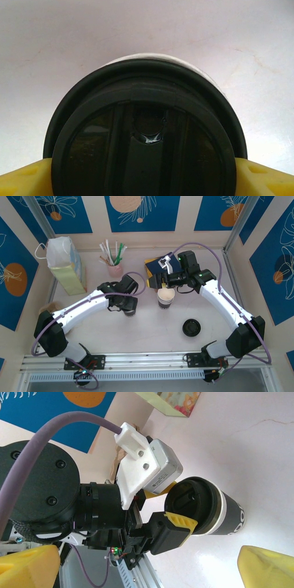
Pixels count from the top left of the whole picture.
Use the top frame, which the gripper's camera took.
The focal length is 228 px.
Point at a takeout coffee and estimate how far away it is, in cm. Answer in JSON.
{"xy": [142, 149], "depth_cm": 8.2}
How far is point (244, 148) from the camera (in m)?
0.094
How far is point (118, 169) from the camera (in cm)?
8.4
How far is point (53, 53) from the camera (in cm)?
21.7
